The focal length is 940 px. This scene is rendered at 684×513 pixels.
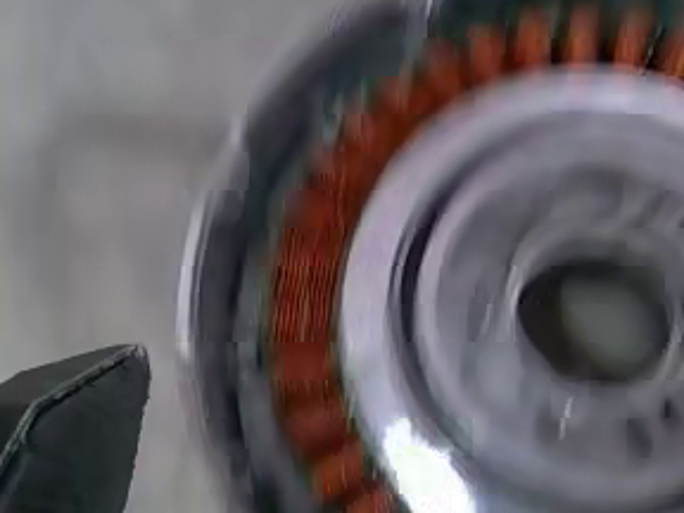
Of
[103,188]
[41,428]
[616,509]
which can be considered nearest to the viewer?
[41,428]

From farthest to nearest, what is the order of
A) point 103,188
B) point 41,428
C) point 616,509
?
point 103,188 → point 616,509 → point 41,428

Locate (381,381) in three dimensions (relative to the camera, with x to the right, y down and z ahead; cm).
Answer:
(0.5, 1.5, 11.1)

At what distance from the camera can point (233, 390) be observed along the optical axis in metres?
0.114

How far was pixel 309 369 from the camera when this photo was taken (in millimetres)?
113

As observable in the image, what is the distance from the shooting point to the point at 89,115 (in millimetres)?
153

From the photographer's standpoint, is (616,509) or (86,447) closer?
(86,447)

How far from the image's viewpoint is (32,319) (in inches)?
5.44

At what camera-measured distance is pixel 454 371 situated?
0.111m

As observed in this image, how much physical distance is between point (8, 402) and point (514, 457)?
5.7 cm

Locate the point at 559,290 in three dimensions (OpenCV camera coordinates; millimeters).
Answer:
(28, 4, 118)

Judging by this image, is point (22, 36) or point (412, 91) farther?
point (22, 36)

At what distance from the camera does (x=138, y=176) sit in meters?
0.146

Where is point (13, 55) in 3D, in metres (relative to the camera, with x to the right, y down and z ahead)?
(-0.054, -0.033, 0.160)

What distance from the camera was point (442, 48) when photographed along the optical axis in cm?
12.1

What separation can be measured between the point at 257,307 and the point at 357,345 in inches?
0.54

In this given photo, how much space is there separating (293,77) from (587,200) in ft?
0.136

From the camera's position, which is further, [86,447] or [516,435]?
[516,435]

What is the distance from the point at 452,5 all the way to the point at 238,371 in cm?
5.4

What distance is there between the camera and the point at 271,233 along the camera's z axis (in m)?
0.119

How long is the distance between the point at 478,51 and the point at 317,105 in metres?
0.022

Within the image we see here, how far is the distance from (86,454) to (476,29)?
7.3cm

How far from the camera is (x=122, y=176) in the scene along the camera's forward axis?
0.147 meters
